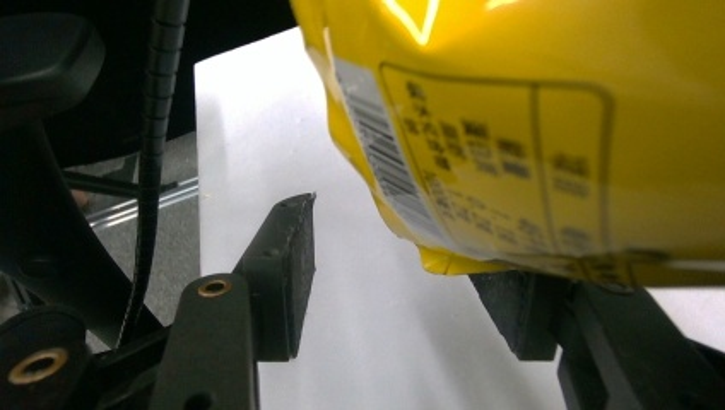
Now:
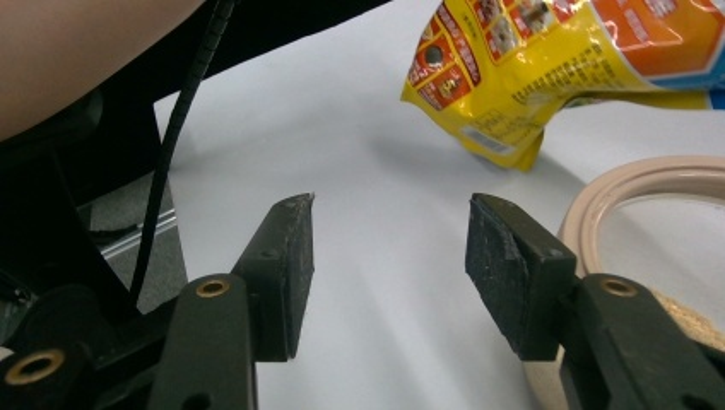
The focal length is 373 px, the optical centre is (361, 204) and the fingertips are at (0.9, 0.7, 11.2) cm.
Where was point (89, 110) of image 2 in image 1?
[76, 68]
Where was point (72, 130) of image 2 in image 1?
[53, 98]
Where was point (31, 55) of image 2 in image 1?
out of view
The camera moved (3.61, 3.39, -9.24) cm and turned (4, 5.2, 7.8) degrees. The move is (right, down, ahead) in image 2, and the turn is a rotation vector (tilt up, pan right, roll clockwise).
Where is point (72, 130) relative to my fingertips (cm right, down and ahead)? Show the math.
In image 1: (53, 98)
Lens distortion: small
With the camera's turn undone = (53, 98) rotated by (-4, -5.2, -7.8) degrees = (-15, 166)
Shift in x = -15 - 72 = -87 px
Pixels from centre = -15 - 361 = -376 px
Depth = (focal length · move right - pixels from centre · move ahead) / shift = (373 · 3.61 - (-376) · (-9.24)) / (-87) = (1346.53 - 3474.24) / (-87) = -2127.71 / (-87) = 24.5 cm
Right of the camera ≈ -19.2 cm
Down from the camera ≈ -4.9 cm
Offset = (right, down, depth) - fingertips = (-19.2, -4.9, 24.5) - (0.9, 0.7, 11.2) = (-20.1, -5.6, 13.3) cm
Between the fingers? no
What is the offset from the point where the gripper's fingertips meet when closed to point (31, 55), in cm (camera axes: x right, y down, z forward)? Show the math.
In image 1: out of view, so can't triangulate
Depth by eye ≈ 19.9 cm
Right of the camera ≈ -17.8 cm
Down from the camera ≈ -8.0 cm
Offset = (right, down, depth) - fingertips = (-17.8, -8.0, 19.9) - (0.9, 0.7, 11.2) = (-18.7, -8.7, 8.7) cm
Between the fingers? no
